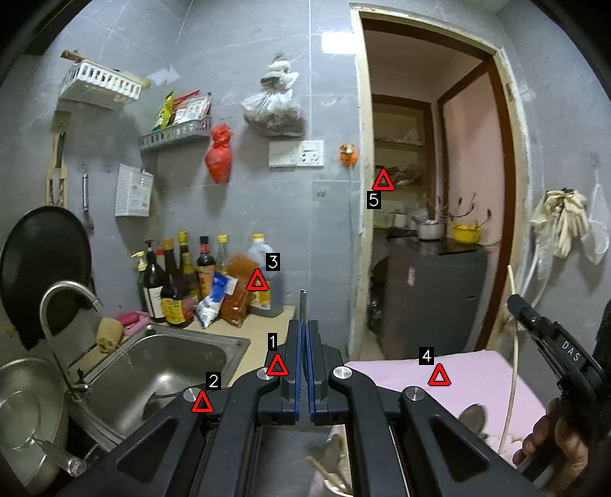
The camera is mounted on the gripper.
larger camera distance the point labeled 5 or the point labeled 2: point labeled 5
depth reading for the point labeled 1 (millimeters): 85
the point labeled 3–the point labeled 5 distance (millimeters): 1641
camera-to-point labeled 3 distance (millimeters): 695
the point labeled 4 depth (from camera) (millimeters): 428
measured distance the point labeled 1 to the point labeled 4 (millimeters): 514
